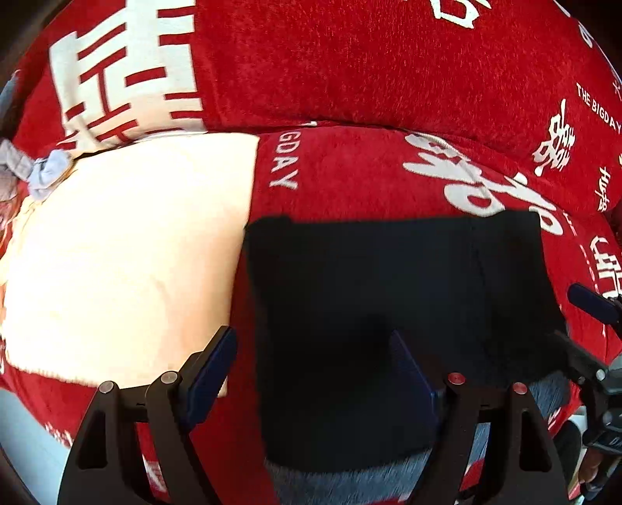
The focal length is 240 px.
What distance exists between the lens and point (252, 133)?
32.9cm

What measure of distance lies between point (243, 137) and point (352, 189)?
18.1 cm

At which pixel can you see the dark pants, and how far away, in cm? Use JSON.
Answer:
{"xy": [388, 310], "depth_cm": 13.7}

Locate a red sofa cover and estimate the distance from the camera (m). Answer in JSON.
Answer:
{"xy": [369, 78], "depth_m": 0.248}

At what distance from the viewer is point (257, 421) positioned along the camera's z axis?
0.158 metres

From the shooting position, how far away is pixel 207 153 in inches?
11.36

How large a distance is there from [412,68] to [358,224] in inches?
10.53

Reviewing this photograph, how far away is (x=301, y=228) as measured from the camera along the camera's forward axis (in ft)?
0.545

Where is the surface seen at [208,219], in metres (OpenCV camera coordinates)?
(-0.112, -0.048, 0.242)

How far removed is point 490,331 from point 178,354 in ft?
0.823

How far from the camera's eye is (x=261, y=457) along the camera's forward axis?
0.471ft

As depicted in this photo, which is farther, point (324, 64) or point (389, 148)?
point (389, 148)

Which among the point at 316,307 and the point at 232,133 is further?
the point at 232,133

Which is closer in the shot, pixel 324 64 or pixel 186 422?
pixel 186 422

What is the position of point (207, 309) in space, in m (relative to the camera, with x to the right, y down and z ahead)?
(-0.094, 0.041, 0.199)

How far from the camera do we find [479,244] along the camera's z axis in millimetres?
150

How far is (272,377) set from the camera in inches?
5.14

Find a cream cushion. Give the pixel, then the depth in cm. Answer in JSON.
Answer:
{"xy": [124, 256], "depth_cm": 21.4}

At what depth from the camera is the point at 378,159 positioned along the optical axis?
11.63 inches

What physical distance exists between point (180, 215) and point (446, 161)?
38.1cm
